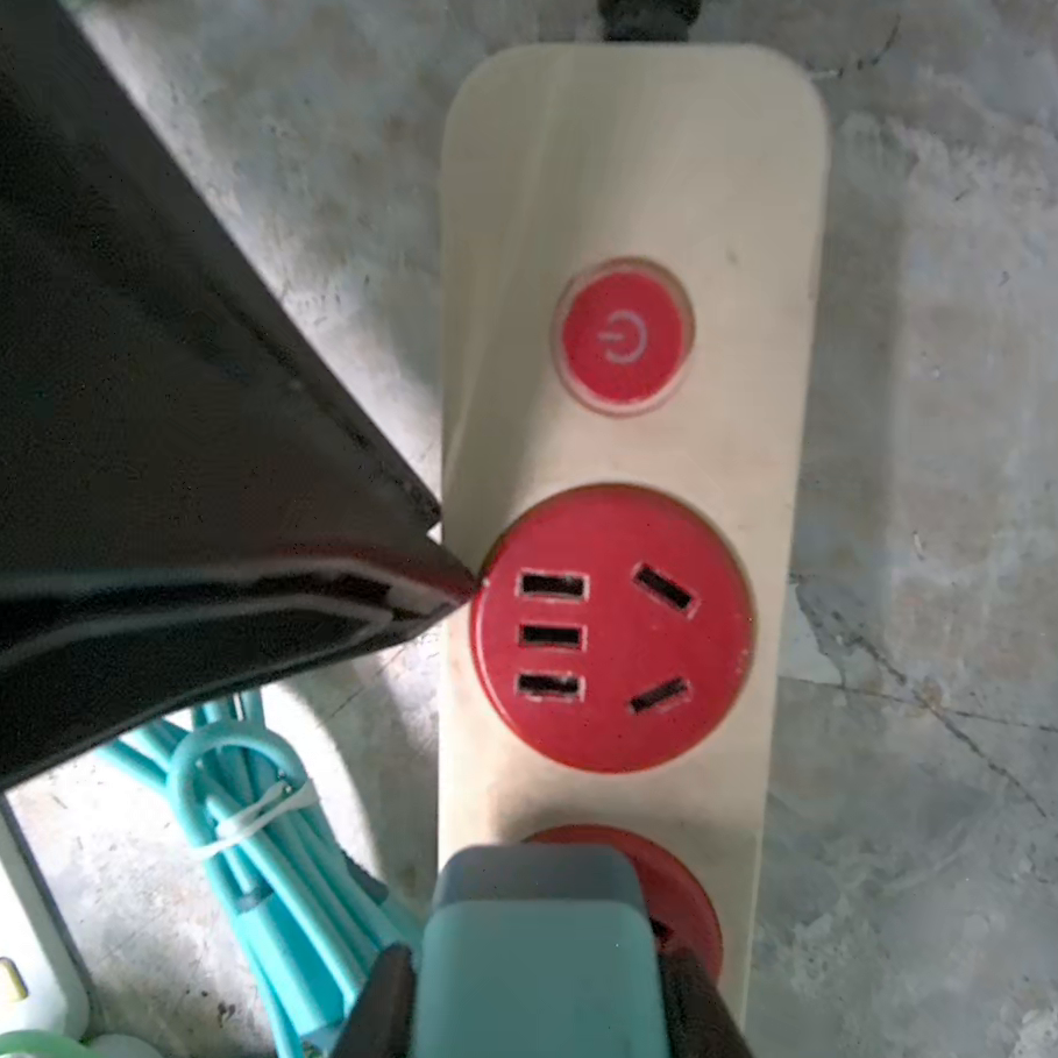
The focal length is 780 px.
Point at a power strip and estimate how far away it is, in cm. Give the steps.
Position in the image: (636, 162)
Edges: (444, 502), (790, 535)
Size in pixels = sqrt((790 - 444)**2 + (535 - 502)**2) = 348 px
Real size ~ 4.5 cm
Distance from the camera = focal length * real size / size in pixels = 780 * 4.5 / 348 = 10.1 cm
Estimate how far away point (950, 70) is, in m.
0.116
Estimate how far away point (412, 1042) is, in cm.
7.7
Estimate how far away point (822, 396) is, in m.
0.128
